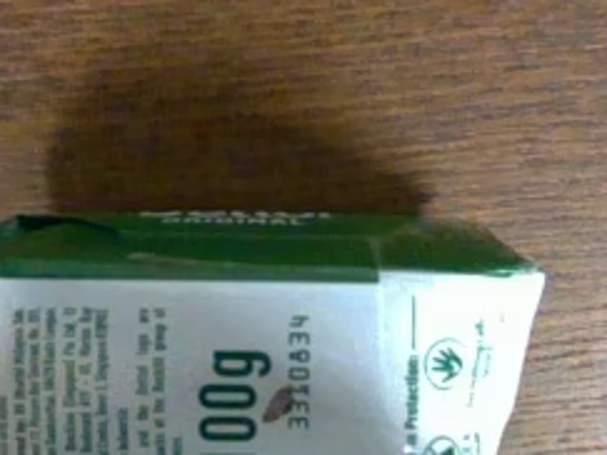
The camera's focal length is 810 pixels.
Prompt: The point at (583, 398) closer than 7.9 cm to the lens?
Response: no

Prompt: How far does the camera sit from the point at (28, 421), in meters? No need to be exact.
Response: 0.07 m

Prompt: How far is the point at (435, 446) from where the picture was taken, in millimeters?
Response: 72 mm

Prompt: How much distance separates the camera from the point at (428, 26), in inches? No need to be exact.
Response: 4 in

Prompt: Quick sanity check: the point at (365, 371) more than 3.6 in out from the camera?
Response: no

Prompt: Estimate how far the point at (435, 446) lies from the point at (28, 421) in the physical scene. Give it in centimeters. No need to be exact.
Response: 4 cm

